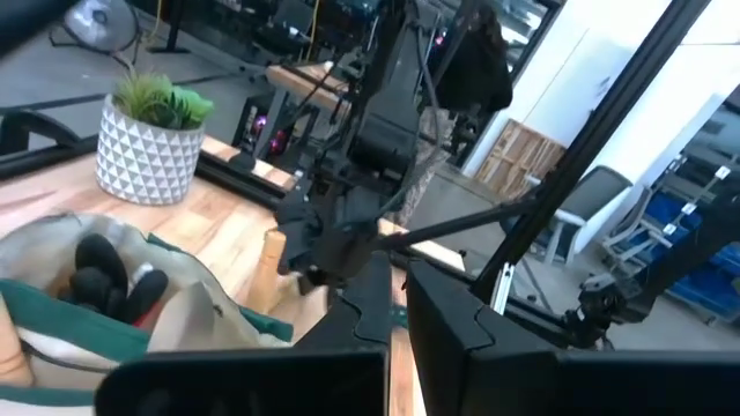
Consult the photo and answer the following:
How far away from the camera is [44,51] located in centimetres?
281.7

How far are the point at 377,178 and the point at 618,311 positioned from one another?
56.6 cm

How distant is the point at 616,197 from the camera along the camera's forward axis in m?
2.31

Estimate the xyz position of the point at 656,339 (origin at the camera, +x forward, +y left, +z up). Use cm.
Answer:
(300.2, -229.8, -103.3)

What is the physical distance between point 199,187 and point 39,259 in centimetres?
41.0

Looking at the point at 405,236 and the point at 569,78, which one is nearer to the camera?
the point at 405,236

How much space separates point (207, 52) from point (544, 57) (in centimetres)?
369.9

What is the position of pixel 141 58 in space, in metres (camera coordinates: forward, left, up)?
(3.497, 2.175, 1.446)

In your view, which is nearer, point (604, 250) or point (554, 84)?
point (604, 250)

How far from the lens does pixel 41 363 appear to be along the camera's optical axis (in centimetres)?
20.7

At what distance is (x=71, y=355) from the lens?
20.4cm

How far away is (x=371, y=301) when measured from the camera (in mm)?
76

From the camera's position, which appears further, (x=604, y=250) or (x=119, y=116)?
(x=604, y=250)

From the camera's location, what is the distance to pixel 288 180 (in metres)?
0.82

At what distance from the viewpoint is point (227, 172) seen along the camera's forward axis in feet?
2.36

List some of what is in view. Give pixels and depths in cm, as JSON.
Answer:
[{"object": "red-and-black glove", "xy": [110, 272], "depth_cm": 27.2}]

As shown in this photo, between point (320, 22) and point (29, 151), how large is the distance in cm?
389.1

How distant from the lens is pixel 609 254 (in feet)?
11.22
